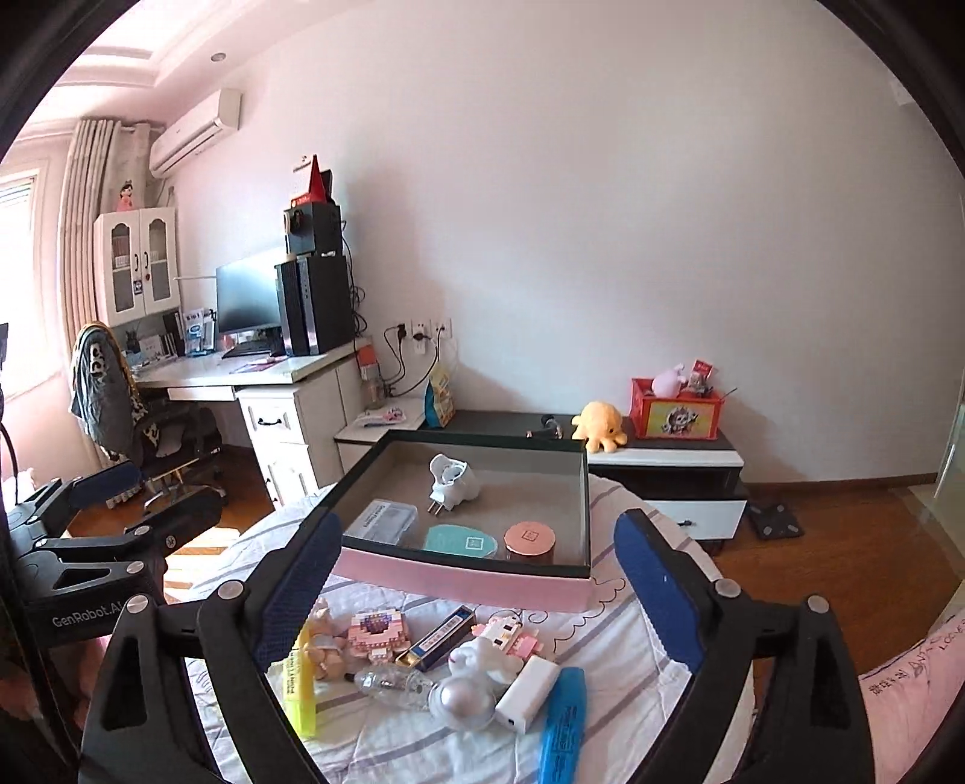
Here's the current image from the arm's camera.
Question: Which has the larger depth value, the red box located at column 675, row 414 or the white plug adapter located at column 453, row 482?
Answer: The red box is the farther one.

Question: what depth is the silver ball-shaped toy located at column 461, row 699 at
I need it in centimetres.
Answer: About 18.5 centimetres.

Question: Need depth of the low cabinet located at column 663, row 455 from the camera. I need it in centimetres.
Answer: Somewhere near 110.6 centimetres.

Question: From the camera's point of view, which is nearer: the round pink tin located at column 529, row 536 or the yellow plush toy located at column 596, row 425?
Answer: The round pink tin sits closer.

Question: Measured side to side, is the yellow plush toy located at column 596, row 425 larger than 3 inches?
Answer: yes

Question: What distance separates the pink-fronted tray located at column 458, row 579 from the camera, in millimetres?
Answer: That's 295 millimetres.

